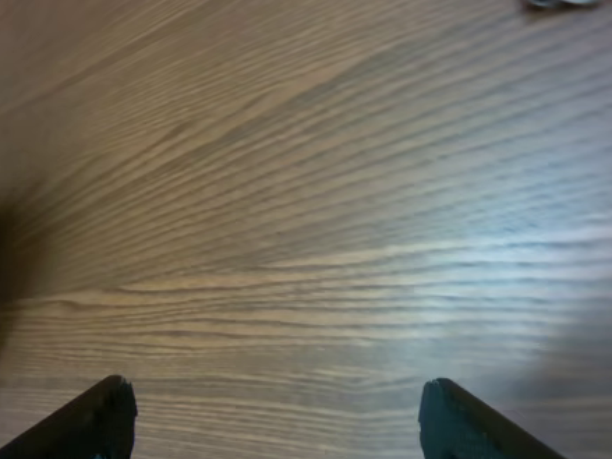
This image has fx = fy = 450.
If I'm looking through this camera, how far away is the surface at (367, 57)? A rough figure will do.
Its depth is about 29 cm.
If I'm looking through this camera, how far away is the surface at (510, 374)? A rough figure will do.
Its depth is about 23 cm.
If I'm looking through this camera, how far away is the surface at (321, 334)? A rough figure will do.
Its depth is about 28 cm.
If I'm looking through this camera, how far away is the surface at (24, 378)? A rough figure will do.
Its depth is about 40 cm.
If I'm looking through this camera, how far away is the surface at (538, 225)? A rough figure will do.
Its depth is about 23 cm.
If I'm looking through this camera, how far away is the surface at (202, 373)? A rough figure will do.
Its depth is about 31 cm.
